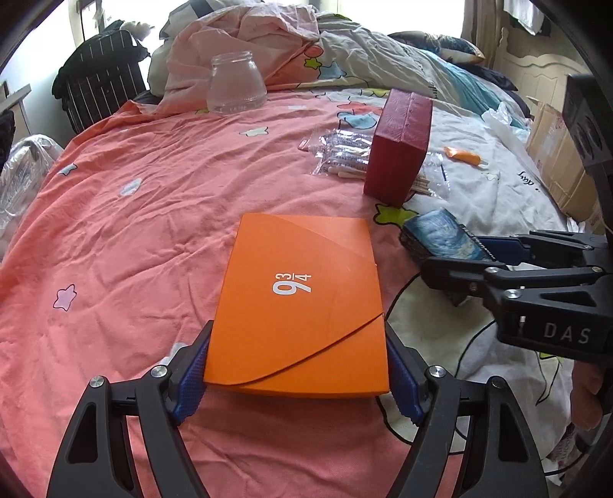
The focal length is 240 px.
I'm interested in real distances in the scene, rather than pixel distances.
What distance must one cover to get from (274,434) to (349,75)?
56.7 cm

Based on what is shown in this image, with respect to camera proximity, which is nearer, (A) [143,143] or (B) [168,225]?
(B) [168,225]

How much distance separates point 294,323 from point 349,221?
6.9 centimetres

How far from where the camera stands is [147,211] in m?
0.174

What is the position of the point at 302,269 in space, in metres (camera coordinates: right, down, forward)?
(0.002, 0.003, 0.114)

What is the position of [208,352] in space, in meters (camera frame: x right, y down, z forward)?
(-0.037, 0.037, 0.088)

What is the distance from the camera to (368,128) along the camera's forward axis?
26.1 cm

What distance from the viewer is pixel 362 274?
11.2 cm

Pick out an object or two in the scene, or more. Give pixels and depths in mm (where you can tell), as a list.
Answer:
- clear glass jar [236, 82]
- black striped bag [102, 81]
- dark red box [399, 149]: 122 mm
- small orange tube [462, 155]: 232 mm
- bed sheet [134, 215]: 173 mm
- orange box [301, 303]: 103 mm

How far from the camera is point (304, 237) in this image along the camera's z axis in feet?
0.413

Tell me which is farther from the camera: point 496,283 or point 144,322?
point 144,322

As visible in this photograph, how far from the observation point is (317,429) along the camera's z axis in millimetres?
92

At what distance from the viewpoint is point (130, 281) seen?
0.137 metres

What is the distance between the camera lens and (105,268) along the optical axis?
0.470 feet

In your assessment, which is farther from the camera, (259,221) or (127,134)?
(127,134)

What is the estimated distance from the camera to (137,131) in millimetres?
274

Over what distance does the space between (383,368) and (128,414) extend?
0.332 ft

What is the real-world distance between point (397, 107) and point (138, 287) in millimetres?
217
